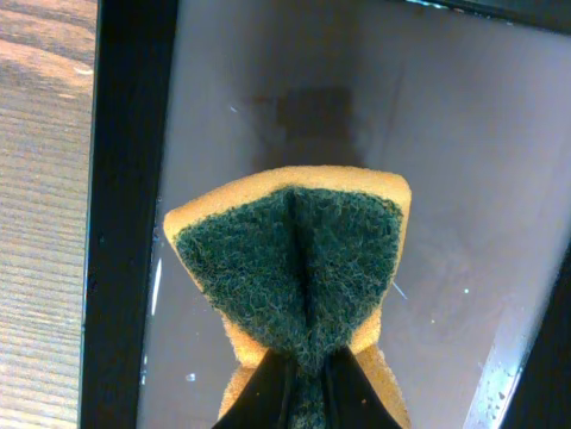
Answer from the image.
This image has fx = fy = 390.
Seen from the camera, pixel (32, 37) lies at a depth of 15.3 centimetres.
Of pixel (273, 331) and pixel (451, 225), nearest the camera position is pixel (273, 331).
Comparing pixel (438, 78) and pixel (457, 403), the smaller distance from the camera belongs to pixel (438, 78).
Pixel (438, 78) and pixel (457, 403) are 14.8 centimetres apart.
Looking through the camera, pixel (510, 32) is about 13.7 centimetres away.
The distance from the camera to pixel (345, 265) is 8.5 centimetres.
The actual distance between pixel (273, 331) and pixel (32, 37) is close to 14.9 centimetres.
